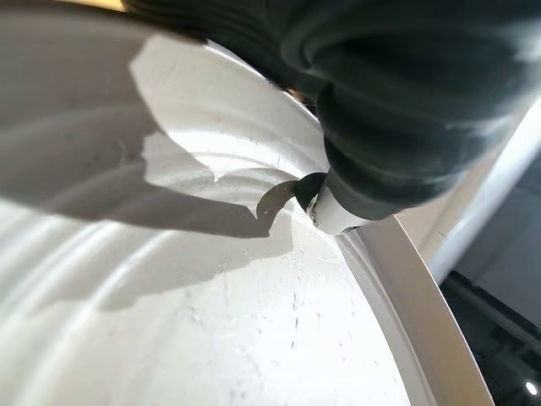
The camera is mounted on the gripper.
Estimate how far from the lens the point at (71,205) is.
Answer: 6.2 centimetres.
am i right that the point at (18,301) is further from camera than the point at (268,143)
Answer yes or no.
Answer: No.
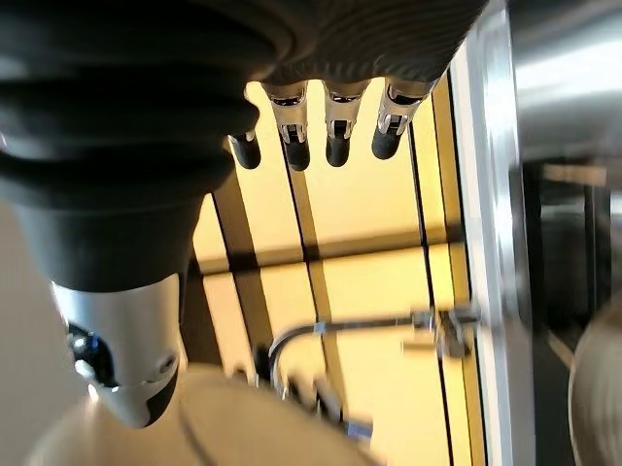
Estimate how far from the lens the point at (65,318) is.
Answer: 7.2 centimetres.
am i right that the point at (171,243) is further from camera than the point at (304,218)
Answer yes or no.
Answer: No.
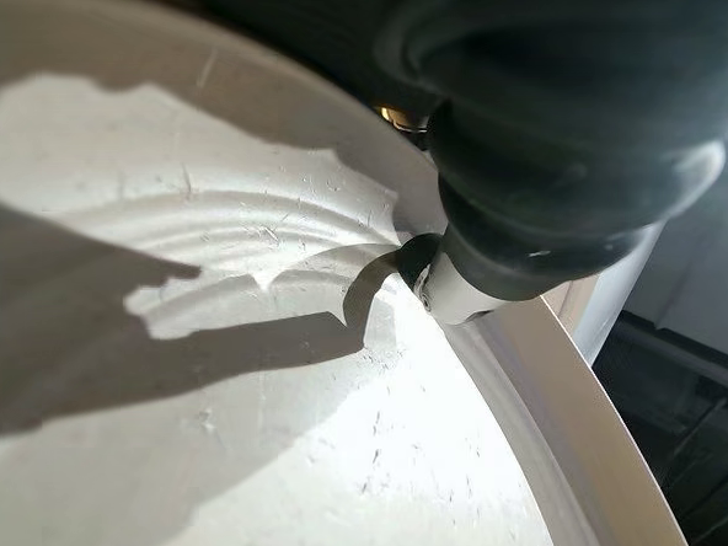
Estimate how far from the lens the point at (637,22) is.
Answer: 3.7 centimetres.
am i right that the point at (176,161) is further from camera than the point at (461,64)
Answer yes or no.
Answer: Yes.
